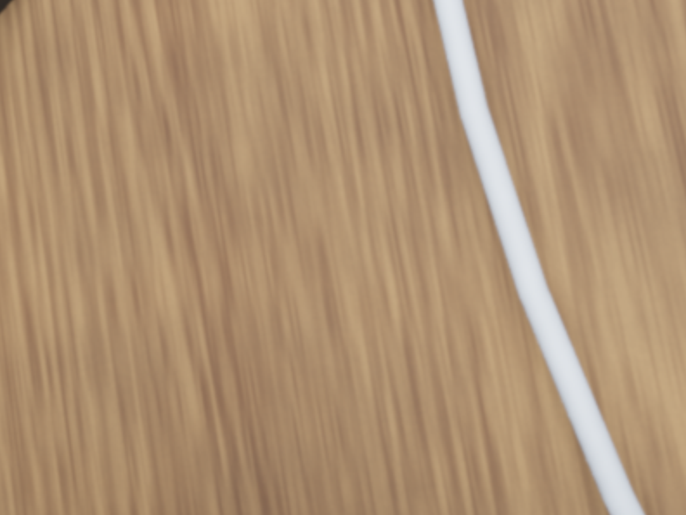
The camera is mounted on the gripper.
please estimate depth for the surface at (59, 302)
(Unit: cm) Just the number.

22.5

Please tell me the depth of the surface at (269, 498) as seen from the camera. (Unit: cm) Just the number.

20.5

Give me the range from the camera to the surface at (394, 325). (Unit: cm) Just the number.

20.1

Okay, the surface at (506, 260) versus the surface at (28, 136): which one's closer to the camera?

surface at (506, 260)

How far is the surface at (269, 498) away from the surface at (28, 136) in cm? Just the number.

10.2

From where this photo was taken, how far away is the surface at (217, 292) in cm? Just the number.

21.3

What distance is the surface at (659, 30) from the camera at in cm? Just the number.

19.1

